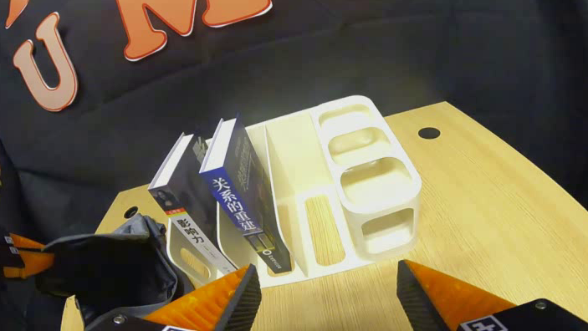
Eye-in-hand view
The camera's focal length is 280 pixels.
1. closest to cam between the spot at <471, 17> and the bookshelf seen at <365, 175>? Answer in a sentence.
The nearer one is the bookshelf seen at <365, 175>.
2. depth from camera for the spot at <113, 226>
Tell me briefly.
0.704 metres or so.
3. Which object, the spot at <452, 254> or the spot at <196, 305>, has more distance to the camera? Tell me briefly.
The spot at <452, 254>.
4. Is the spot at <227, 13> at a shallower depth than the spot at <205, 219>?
No.
